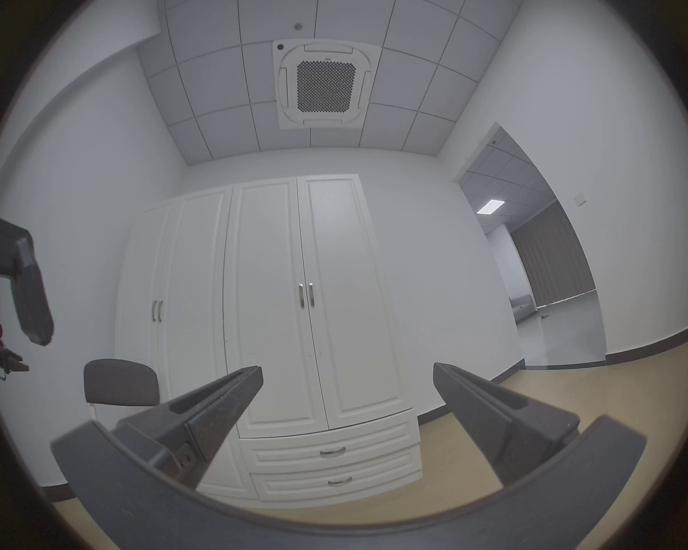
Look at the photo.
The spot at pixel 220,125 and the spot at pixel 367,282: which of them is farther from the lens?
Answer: In terms of distance to the camera, between the spot at pixel 220,125 and the spot at pixel 367,282 the larger belongs to the spot at pixel 220,125.
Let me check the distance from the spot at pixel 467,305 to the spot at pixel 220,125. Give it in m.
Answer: The straight-line distance between the spot at pixel 467,305 and the spot at pixel 220,125 is 3.08 m.
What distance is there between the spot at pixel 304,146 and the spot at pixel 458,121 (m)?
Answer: Between the spot at pixel 304,146 and the spot at pixel 458,121, the distance is 2.02 m.
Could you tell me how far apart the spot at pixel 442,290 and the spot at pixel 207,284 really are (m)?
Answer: As the crow flies, the spot at pixel 442,290 to the spot at pixel 207,284 is 1.72 m.
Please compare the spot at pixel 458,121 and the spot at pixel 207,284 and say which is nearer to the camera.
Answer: In the depth comparison of the spot at pixel 458,121 and the spot at pixel 207,284, the closer one is the spot at pixel 207,284.
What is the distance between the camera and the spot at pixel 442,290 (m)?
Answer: The camera depth at the spot at pixel 442,290 is 1.54 m.
